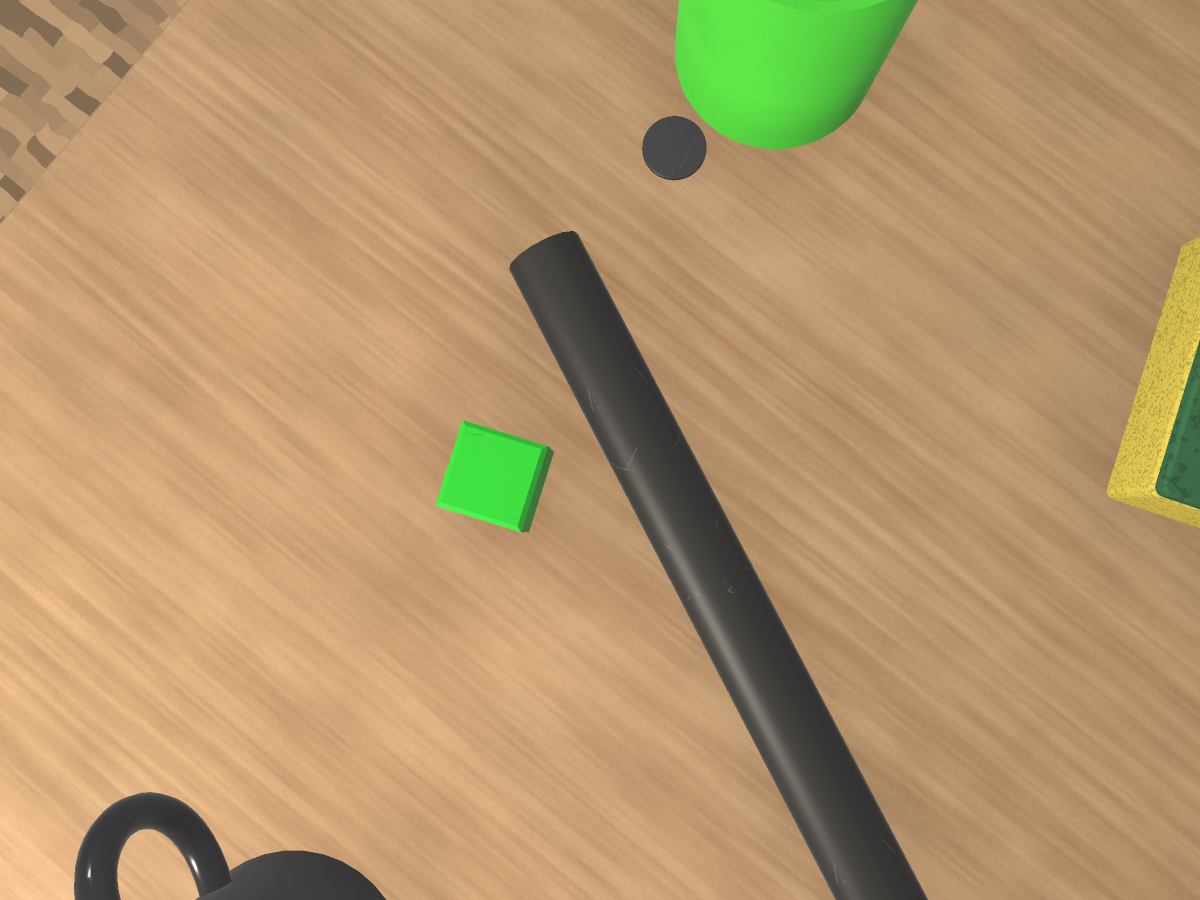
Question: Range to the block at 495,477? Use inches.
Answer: 12.1

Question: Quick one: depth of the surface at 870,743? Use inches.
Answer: 12.8

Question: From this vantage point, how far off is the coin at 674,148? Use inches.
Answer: 13.4

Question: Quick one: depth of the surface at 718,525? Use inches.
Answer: 12.2

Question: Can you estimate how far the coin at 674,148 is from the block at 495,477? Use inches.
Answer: 5.0

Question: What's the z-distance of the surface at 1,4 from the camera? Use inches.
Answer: 40.4

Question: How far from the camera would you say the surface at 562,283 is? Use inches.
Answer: 12.3

